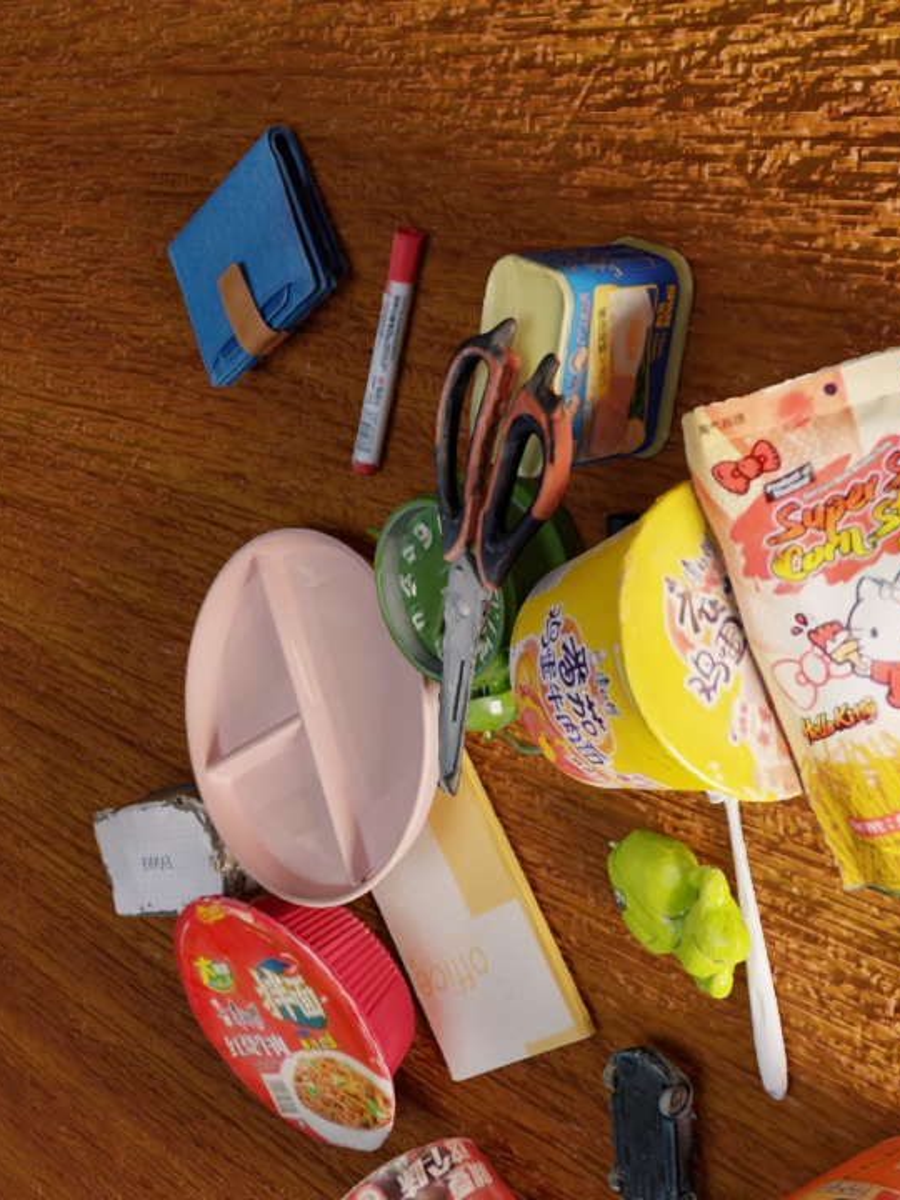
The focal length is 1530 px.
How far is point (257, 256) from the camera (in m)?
0.887
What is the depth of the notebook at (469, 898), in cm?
92.2
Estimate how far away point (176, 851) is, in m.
1.063
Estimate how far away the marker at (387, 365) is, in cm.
85.1
